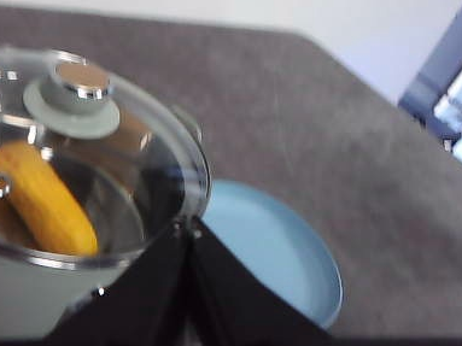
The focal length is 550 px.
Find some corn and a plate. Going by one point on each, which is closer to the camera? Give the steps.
Corn: pixel (58, 222), depth ≈ 41.7 cm
Plate: pixel (269, 238), depth ≈ 61.9 cm
Comparison: 41.7 < 61.9
Closer: corn
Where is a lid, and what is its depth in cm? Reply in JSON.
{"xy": [87, 123], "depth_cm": 37.2}
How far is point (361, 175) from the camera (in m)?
0.829
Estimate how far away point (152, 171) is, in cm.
49.3
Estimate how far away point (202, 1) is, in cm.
111.5
